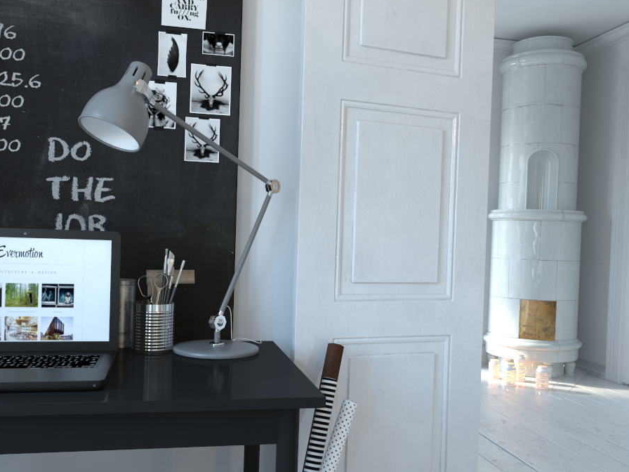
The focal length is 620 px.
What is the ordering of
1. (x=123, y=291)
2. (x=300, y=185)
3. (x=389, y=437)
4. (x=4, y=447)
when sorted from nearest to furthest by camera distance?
1. (x=4, y=447)
2. (x=123, y=291)
3. (x=300, y=185)
4. (x=389, y=437)

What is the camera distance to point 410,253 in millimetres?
1966

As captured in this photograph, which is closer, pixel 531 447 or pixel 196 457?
pixel 196 457

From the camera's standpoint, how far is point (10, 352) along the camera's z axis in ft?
4.72

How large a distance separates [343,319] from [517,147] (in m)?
3.70

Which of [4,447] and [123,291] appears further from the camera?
[123,291]

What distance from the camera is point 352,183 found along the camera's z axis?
6.22 feet

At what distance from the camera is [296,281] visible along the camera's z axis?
1825 mm

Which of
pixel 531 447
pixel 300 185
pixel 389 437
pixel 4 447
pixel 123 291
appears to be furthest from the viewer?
pixel 531 447

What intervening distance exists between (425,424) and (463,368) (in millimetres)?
222

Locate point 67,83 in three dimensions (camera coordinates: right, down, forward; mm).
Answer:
(-715, -441, 1791)

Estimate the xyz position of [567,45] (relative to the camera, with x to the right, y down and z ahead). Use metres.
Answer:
(2.04, -1.53, 5.09)

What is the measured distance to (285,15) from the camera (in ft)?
6.53

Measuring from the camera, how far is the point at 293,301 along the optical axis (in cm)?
185

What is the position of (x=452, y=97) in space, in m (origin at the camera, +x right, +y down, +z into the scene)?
(0.44, -0.44, 2.02)

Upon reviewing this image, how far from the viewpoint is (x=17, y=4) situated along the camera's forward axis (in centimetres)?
176

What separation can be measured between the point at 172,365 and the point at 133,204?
581 millimetres

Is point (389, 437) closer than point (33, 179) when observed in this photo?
No

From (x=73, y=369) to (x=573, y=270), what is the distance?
450cm

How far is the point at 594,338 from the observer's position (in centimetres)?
530

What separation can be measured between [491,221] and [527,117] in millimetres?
949

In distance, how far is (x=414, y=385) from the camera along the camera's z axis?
1978 mm

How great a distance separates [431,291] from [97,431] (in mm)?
1161
